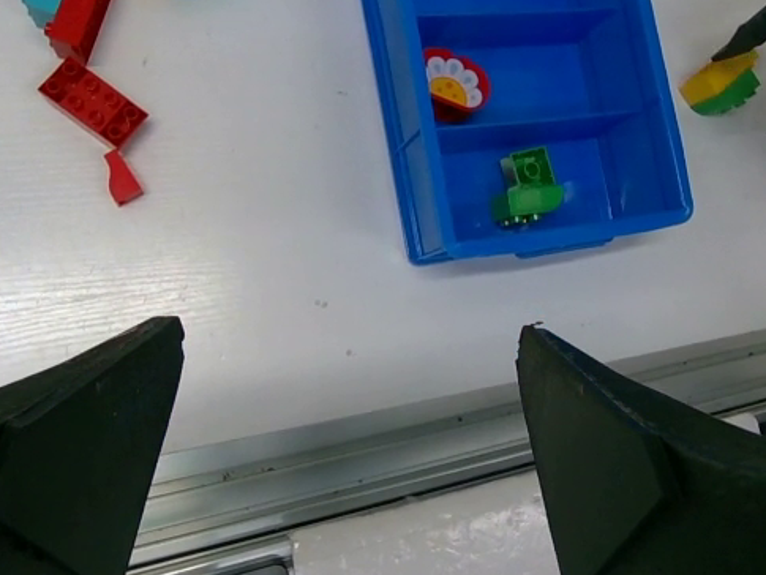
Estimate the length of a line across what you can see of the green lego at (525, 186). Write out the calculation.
Actual size ≈ 5.6 cm
Endpoints: (491, 202), (553, 174)
Apparent size = sqrt((553 - 491)^2 + (202 - 174)^2) = 68 px
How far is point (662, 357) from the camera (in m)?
0.524
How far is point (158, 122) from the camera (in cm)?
43.5
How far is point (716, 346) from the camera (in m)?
0.540
